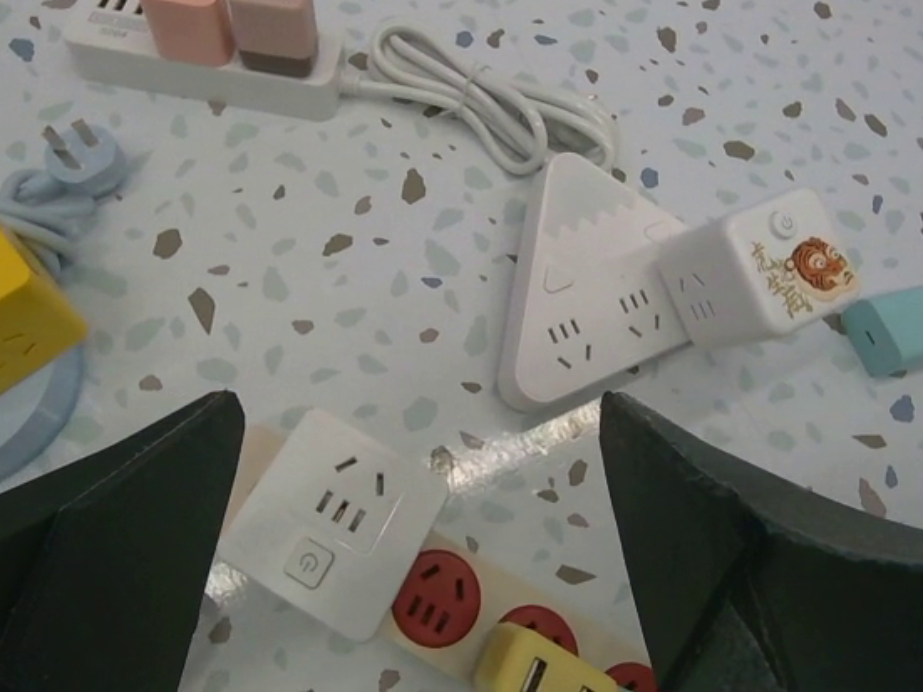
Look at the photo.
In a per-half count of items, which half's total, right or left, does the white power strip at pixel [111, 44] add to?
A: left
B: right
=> A: left
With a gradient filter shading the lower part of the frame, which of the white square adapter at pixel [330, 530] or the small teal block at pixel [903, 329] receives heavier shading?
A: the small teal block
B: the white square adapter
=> B: the white square adapter
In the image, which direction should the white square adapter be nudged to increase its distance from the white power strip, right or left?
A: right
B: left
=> A: right
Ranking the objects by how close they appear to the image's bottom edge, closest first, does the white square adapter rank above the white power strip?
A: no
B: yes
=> B: yes
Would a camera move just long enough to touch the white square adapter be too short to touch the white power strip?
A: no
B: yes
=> B: yes
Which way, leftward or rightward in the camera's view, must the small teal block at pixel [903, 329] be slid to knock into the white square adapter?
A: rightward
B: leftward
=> B: leftward
